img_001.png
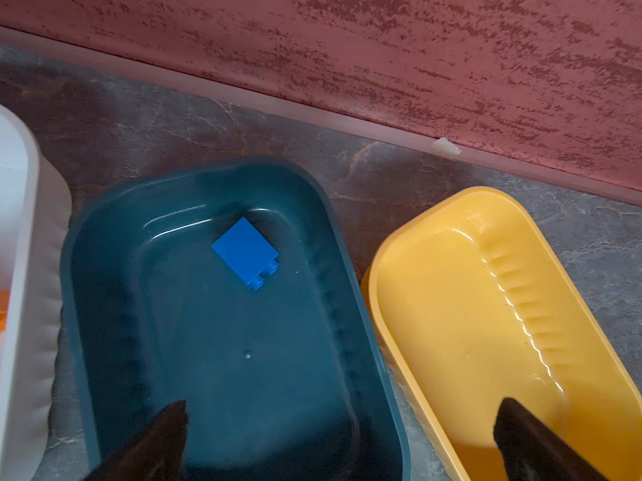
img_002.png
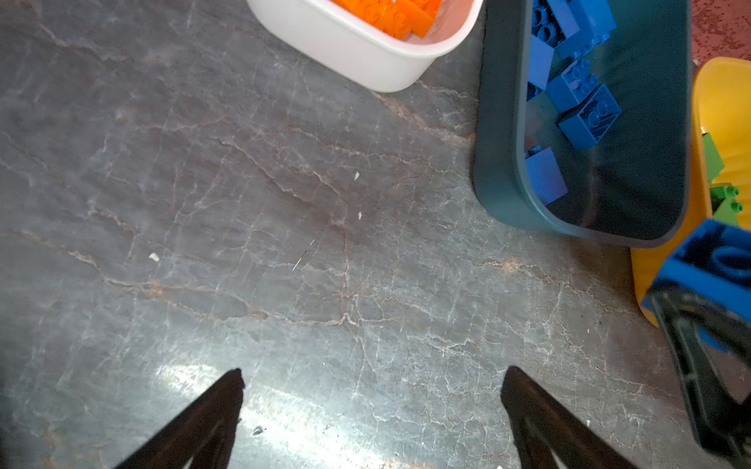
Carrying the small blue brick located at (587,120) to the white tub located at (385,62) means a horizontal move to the left in the frame.
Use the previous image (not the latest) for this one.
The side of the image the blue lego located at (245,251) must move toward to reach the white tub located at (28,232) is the left.
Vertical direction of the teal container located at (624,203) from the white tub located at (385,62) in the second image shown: down
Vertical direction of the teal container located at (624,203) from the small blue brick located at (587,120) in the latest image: down
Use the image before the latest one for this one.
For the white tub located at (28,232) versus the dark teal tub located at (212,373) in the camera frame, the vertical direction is up.
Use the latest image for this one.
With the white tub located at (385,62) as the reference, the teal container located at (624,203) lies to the right in the picture.
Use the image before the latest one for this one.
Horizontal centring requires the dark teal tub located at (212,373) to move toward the right.
